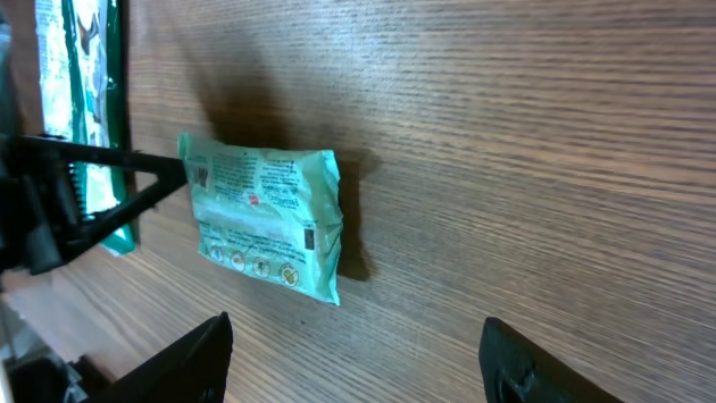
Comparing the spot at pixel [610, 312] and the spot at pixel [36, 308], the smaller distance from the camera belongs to the spot at pixel [610, 312].
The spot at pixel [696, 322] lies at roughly 12.3 centimetres from the camera.
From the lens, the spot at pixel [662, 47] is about 11.3 centimetres away.
